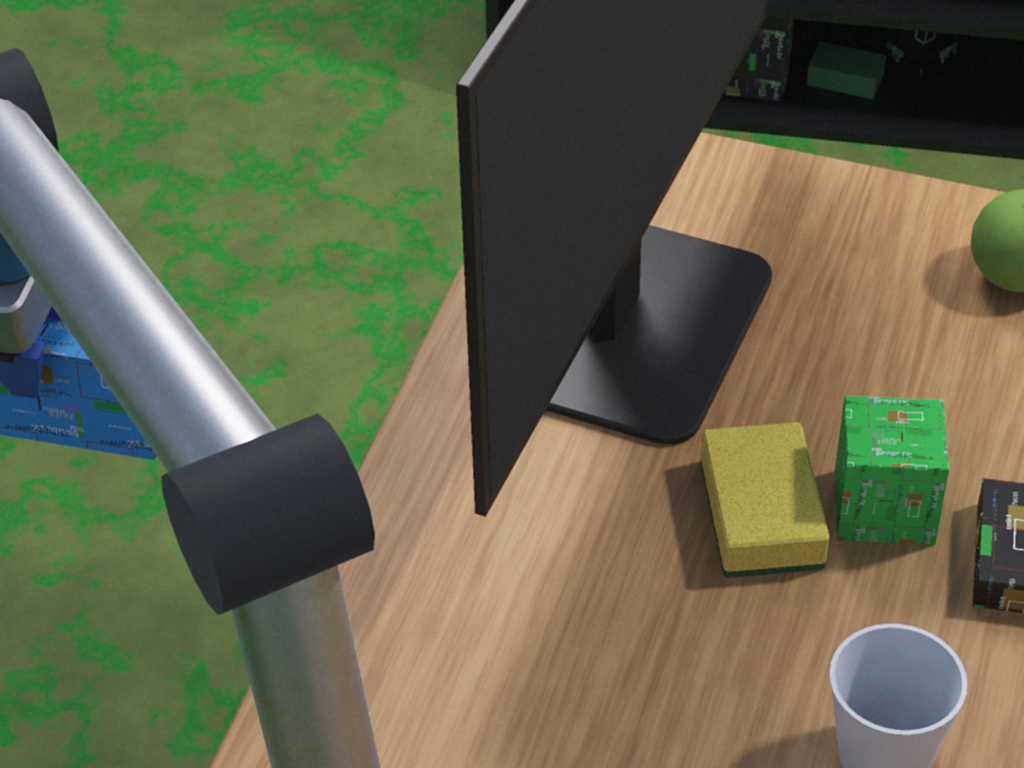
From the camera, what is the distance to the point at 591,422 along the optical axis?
5.598 feet

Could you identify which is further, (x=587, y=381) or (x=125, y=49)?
(x=125, y=49)

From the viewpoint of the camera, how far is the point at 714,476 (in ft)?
5.326

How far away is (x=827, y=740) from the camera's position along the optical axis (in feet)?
4.945

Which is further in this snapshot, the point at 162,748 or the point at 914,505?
the point at 162,748

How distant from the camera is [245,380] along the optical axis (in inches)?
104.07

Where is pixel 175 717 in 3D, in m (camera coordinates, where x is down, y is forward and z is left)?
(0.342, 2.313, 0.345)

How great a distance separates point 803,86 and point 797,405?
133.2cm

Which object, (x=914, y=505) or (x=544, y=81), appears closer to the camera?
(x=544, y=81)

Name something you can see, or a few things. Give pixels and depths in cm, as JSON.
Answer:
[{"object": "cup", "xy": [894, 696], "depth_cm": 150.3}, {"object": "box", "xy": [891, 470], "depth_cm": 156.8}]

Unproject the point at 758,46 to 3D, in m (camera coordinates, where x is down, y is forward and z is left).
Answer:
(-0.434, 2.899, -0.317)

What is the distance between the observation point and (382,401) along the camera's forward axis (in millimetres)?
2616

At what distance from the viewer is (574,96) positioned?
144.5cm

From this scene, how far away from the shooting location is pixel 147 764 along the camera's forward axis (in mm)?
2273

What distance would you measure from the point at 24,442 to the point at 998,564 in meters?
1.352

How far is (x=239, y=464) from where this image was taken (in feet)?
3.542

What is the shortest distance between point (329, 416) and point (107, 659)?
40.6 centimetres

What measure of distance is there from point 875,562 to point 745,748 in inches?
7.46
